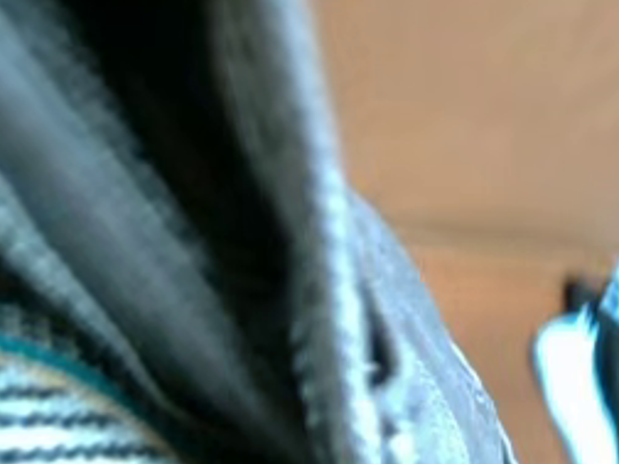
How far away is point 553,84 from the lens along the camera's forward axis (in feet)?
1.291

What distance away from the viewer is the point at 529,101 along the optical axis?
1.342 feet

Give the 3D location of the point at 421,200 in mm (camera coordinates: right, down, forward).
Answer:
(76, -21, 534)

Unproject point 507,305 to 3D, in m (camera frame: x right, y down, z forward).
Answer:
(0.170, 0.063, 0.671)

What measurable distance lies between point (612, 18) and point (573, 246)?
1.548ft

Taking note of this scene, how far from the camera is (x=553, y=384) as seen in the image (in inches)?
26.36

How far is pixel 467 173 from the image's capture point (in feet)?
1.650

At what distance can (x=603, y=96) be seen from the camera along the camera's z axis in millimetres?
420

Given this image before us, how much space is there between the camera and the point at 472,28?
0.321 m

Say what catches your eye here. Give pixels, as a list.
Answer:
- grey shorts (87, 219)

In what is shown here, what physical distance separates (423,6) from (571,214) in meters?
0.399

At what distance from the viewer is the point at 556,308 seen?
72.8 cm

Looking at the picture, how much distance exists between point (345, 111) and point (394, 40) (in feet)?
0.207

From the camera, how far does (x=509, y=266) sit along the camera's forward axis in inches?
27.29
